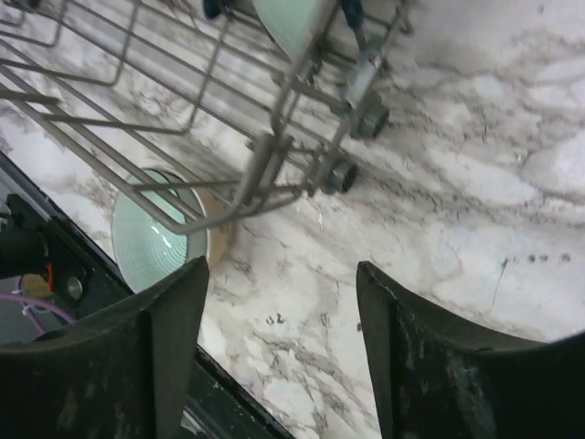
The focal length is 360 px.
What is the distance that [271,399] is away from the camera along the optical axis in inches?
13.97

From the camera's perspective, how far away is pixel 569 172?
0.750 ft

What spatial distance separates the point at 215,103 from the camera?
1.136 feet

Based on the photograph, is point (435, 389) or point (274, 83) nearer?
point (435, 389)

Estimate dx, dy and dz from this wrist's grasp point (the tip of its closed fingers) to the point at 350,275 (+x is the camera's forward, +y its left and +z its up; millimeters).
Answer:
(155, -53, -26)

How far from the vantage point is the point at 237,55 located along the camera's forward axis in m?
0.329

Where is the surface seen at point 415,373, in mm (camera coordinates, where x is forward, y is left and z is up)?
(76, -26, -32)

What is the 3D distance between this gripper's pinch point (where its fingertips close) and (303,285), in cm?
18.0

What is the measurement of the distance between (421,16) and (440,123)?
0.079m

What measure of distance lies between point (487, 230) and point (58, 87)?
515 millimetres

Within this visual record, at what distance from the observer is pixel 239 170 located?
34.2 cm

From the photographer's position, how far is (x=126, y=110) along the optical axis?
402 mm

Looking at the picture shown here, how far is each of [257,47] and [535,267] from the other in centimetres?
28.3

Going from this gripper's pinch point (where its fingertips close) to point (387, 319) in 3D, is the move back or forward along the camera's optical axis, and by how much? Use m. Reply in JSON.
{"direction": "back", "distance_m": 0.050}

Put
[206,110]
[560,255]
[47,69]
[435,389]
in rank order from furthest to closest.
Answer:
[47,69] → [206,110] → [560,255] → [435,389]

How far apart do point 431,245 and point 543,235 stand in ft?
0.236

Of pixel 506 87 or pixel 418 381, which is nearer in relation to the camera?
pixel 418 381

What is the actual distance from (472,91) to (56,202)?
50.8 cm

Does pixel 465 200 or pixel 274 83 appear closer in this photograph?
pixel 465 200

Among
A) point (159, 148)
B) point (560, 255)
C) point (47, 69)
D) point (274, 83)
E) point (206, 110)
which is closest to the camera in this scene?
point (560, 255)

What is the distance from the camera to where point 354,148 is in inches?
11.40

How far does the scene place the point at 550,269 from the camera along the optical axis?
0.239 metres

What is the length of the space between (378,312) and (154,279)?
271 mm

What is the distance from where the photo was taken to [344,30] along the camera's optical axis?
0.927 ft

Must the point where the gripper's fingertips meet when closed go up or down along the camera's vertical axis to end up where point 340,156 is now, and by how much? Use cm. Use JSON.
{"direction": "up", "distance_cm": 7.3}

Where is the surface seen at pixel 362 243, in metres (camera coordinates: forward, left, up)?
(0.296, -0.055, -0.018)

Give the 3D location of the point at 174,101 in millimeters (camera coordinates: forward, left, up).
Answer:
(370, 126, 125)
